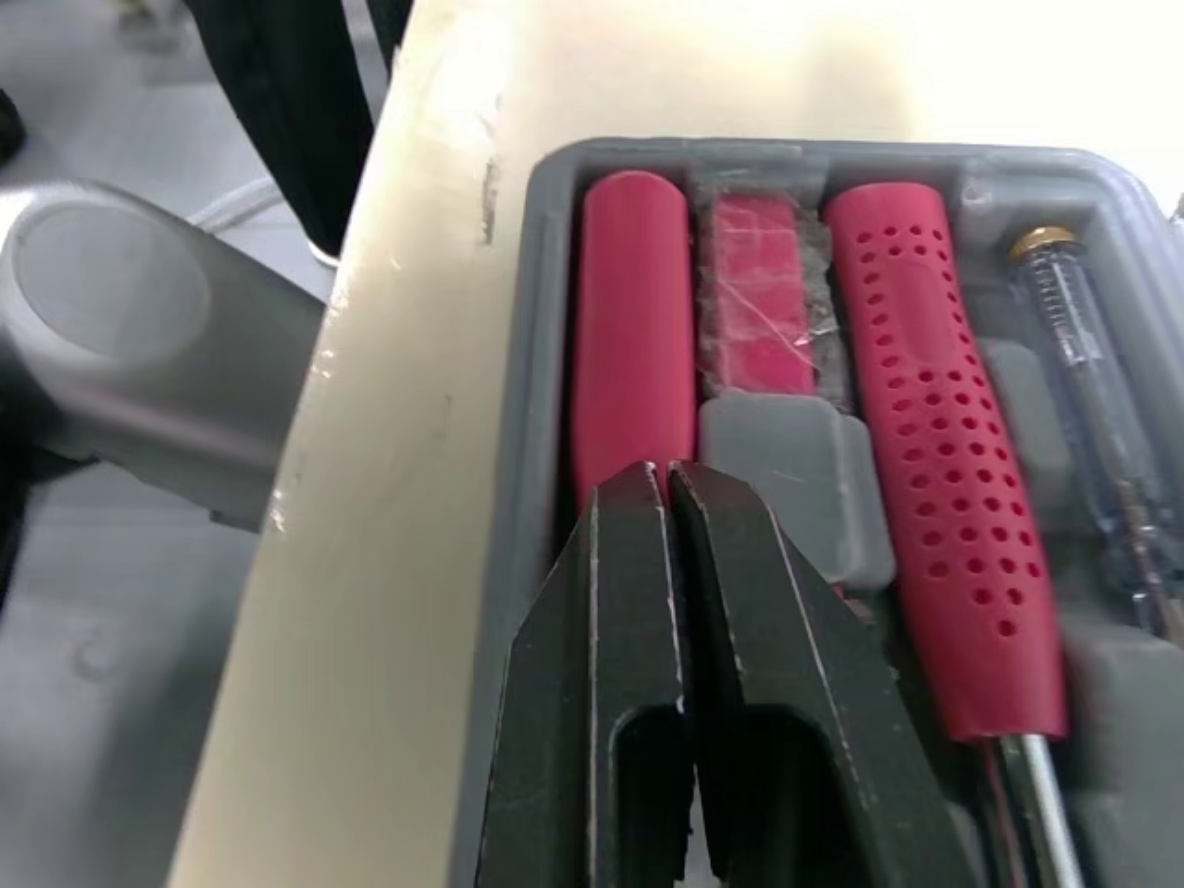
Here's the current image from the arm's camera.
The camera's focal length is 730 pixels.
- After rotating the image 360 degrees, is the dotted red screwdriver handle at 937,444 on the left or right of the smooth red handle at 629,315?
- Right.
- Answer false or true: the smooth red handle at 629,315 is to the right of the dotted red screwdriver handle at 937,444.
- False.
